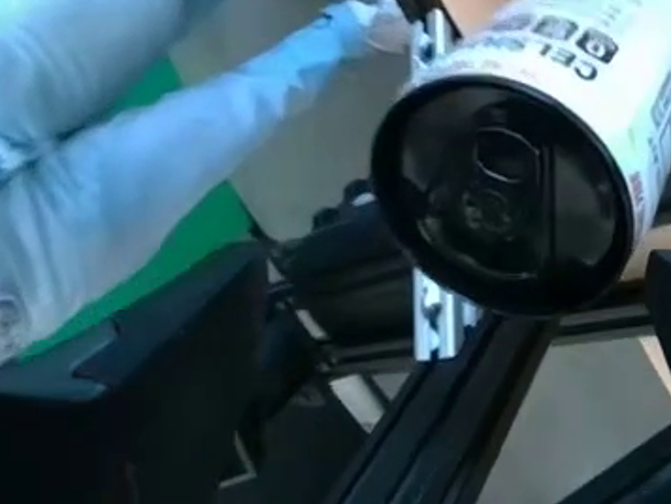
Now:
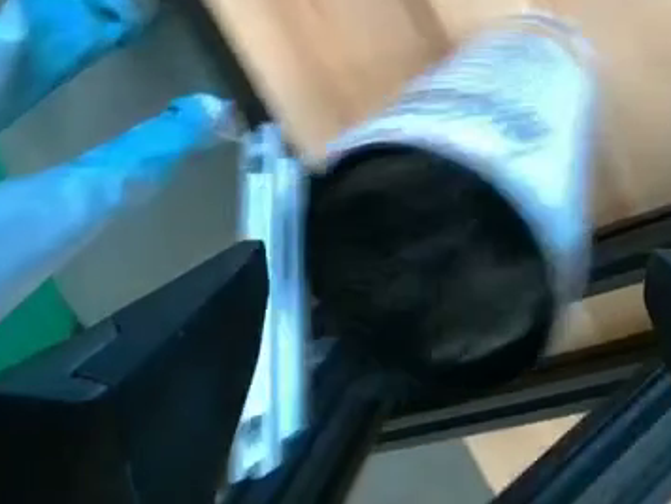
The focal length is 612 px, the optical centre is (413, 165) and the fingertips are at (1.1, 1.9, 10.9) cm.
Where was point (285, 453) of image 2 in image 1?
[464, 344]
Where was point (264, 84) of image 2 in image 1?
out of view
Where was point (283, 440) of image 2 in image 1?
[465, 327]
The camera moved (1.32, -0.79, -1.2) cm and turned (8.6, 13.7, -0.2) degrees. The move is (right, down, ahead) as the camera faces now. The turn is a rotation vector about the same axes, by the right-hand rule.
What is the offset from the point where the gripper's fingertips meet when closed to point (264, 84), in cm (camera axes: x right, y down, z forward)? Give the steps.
In image 1: out of view, so can't triangulate
Depth ≈ 28.9 cm
Right of the camera = (x − centre x) × depth ÷ focal length = (264 − 413) × 28.9 ÷ 612 = -7.0 cm
Down from the camera = (y − centre y) × depth ÷ focal length = (84 − 165) × 28.9 ÷ 612 = -3.8 cm
From the fingertips = (right, down, depth) − fingertips = (-7.0, -3.8, 28.9) − (1.1, 1.9, 10.9) = (-8.1, -5.7, 18.0) cm
Between the fingers? no
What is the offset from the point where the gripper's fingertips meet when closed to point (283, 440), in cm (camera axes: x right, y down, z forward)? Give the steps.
In image 1: (465, 327)
Lens distortion: small, but there's too little parallax to triangulate reliably
Depth ≈ 22.6 cm
Right of the camera = (x − centre x) × depth ÷ focal length = (283 − 413) × 22.6 ÷ 612 = -4.8 cm
Down from the camera = (y − centre y) × depth ÷ focal length = (440 − 165) × 22.6 ÷ 612 = 10.2 cm
From the fingertips = (right, down, depth) − fingertips = (-4.8, 10.2, 22.6) − (1.1, 1.9, 10.9) = (-5.9, 8.3, 11.7) cm
Between the fingers? no
